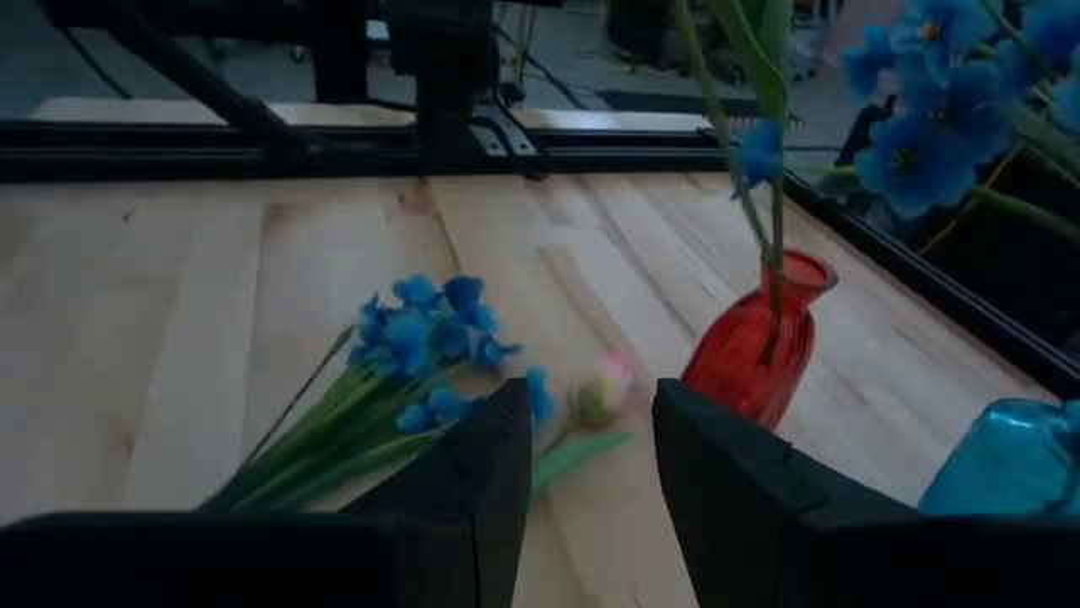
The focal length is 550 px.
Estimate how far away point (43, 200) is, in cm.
38.5
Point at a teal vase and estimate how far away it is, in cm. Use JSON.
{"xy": [1009, 472], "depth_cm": 23.0}
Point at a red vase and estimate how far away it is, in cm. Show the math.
Location: (748, 379)
Endpoints: (728, 310), (811, 352)
Apparent size = √((811 - 728)² + (352 - 310)²) = 93 px
Physical size ≈ 4.5 cm
Depth = focal length × physical size / apparent size = 550 × 4.5 / 93 = 26.6 cm
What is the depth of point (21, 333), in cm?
29.1
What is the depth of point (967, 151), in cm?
18.7
